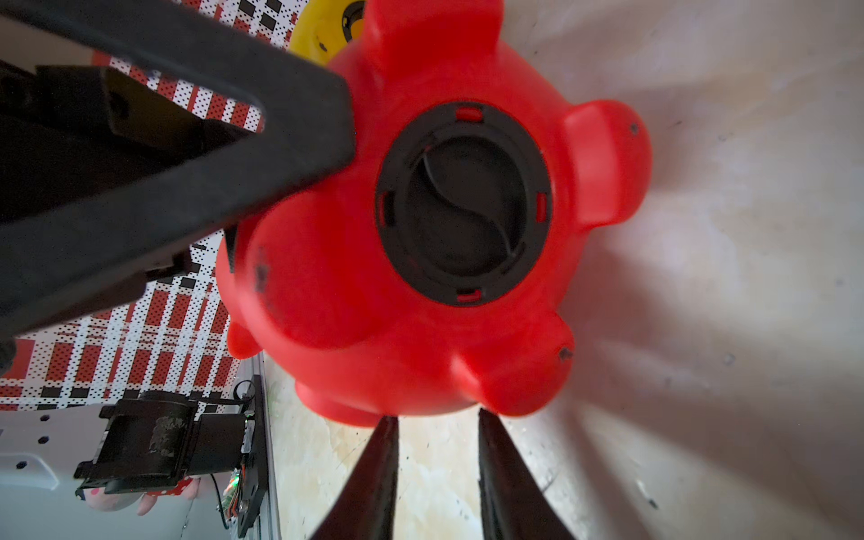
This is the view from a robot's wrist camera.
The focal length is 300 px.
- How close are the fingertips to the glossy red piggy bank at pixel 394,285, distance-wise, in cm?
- Roughly 5.6cm.
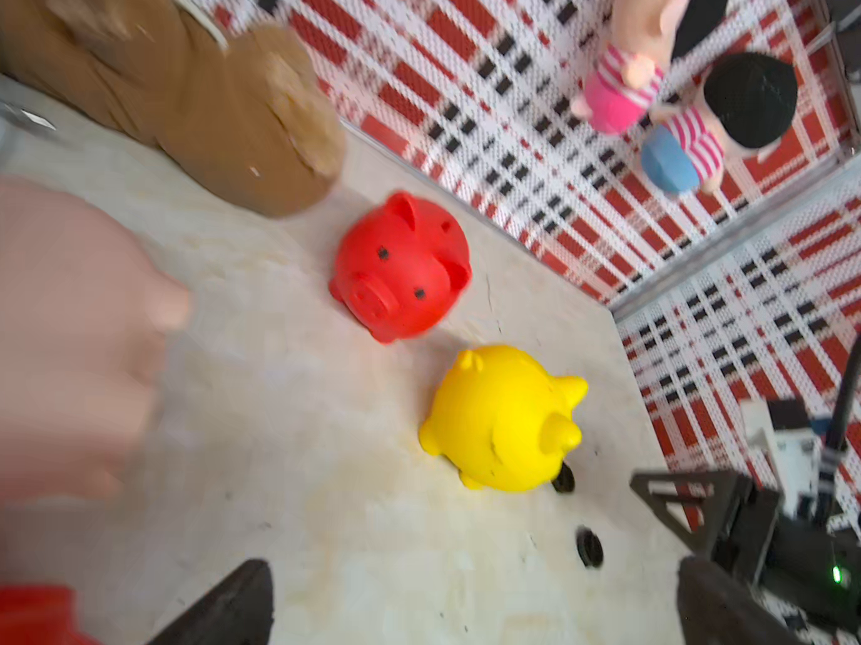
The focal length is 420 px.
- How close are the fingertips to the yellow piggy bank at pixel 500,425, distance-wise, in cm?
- Roughly 21.0cm.
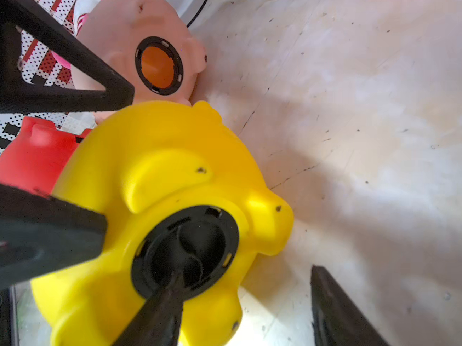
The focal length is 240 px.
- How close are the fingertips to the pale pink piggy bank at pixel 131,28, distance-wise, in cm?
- Roughly 18.1cm.
